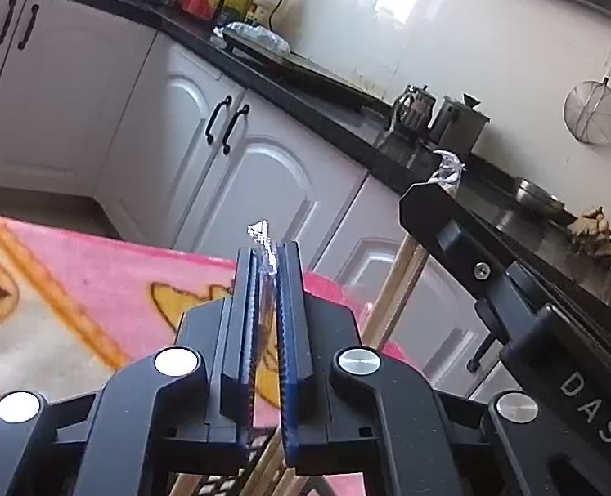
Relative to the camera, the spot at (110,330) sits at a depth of 16.6 in.
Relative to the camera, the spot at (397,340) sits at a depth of 34.2 in.
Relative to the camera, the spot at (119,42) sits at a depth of 49.1 in.
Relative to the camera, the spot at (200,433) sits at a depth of 2.8 in.
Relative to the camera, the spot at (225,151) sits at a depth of 45.0 in.
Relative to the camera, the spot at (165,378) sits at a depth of 3.0 in.
